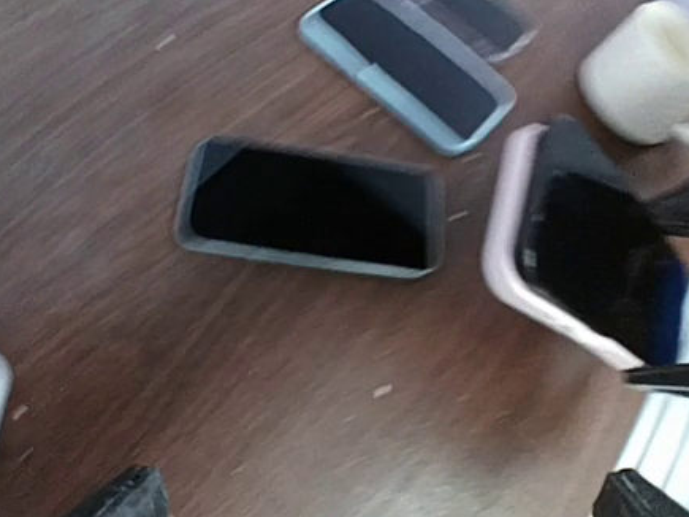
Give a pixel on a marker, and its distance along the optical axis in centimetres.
no marker in view
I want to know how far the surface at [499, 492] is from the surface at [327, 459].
10.1 centimeters
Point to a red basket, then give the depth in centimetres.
no red basket in this image
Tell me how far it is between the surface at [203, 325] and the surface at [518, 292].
16.6 centimeters
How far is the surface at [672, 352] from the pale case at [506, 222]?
13.0 centimeters
